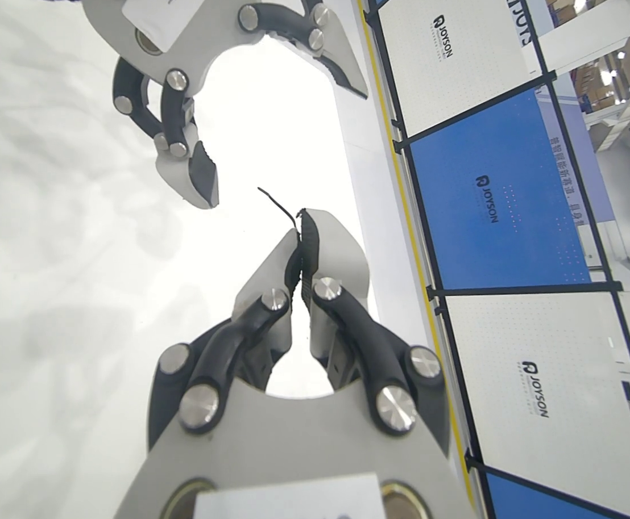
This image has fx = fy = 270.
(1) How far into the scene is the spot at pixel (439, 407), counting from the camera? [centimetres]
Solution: 6.6 centimetres
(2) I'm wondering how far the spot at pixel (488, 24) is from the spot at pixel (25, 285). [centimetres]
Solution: 285.7 centimetres
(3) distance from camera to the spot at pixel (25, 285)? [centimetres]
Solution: 19.7 centimetres
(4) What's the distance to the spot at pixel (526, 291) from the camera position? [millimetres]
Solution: 1905 millimetres
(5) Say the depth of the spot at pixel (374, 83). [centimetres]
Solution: 217.3 centimetres
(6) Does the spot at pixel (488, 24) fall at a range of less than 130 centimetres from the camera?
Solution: nope
